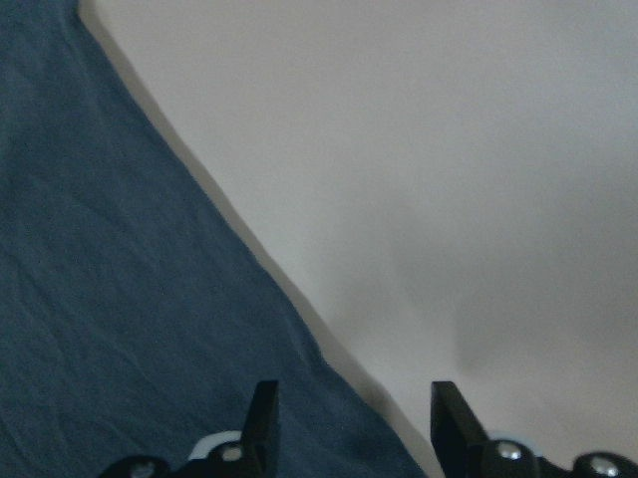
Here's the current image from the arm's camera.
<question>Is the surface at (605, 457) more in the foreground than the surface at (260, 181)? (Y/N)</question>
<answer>Y.</answer>
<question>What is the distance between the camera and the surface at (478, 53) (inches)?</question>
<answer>7.9 inches.</answer>
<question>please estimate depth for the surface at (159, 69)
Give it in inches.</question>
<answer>9.1 inches.</answer>
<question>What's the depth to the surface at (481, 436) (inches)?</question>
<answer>4.3 inches.</answer>
